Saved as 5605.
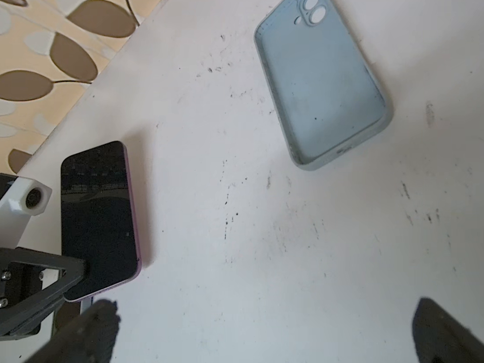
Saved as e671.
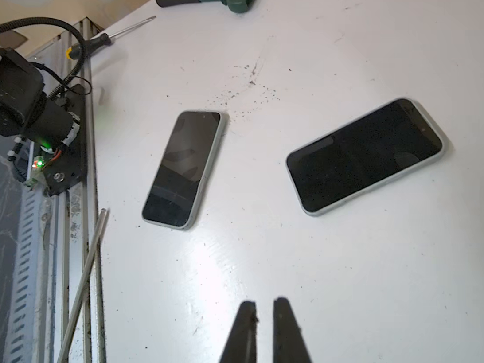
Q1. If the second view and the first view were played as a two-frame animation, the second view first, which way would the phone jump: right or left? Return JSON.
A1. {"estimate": "left"}

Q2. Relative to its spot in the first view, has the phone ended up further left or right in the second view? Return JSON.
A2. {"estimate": "right"}

